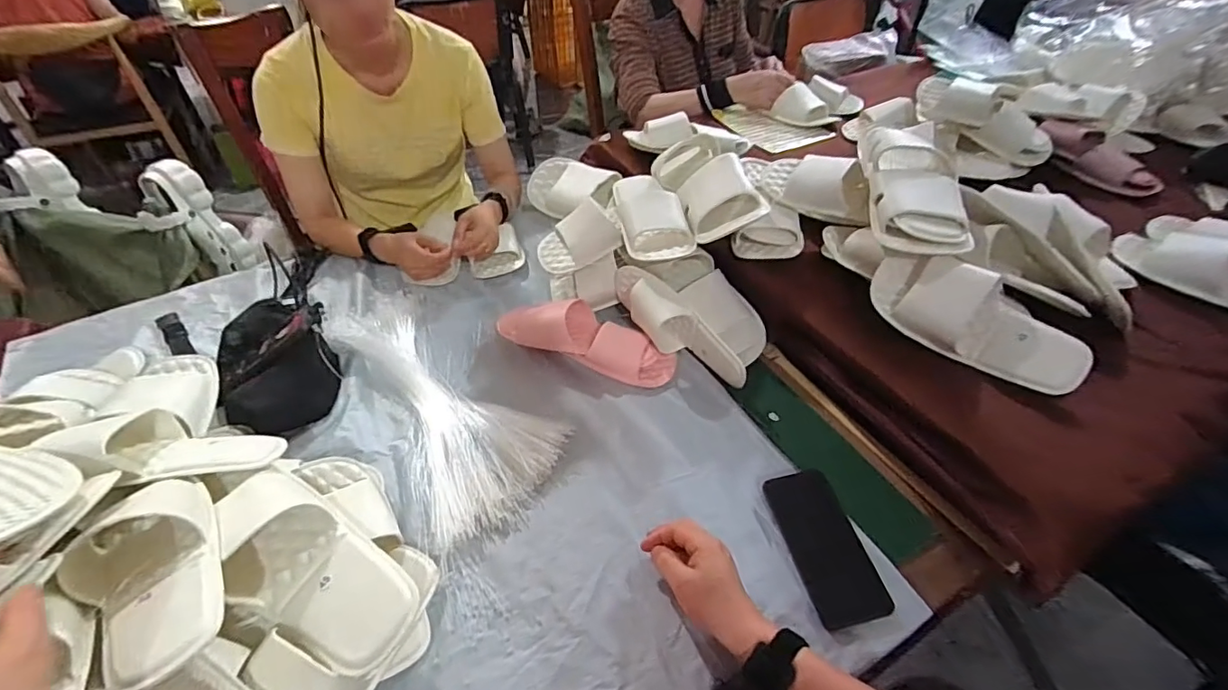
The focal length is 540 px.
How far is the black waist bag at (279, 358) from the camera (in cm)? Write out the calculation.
Opposite edges: (277, 298), (277, 436)
Real size across the line of sight ≈ 18.9 cm
Size in pixels = 436 - 298 = 138 px
Distance = focal length · real size / size in pixels = 540 · 18.9 / 138 = 74.0 cm
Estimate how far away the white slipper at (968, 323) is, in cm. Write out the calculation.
Opposite edges: (873, 275), (1093, 362)
Real size across the line of sight ≈ 28.4 cm
Size in pixels = √((1093 - 873)² + (362 - 275)²) = 237 px
Distance = focal length · real size / size in pixels = 540 · 28.4 / 237 = 64.7 cm
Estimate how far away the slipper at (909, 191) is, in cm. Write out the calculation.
Opposite edges: (906, 131), (906, 253)
Real size across the line of sight ≈ 16.3 cm
Size in pixels = 253 - 131 = 122 px
Distance = focal length · real size / size in pixels = 540 · 16.3 / 122 = 72.1 cm
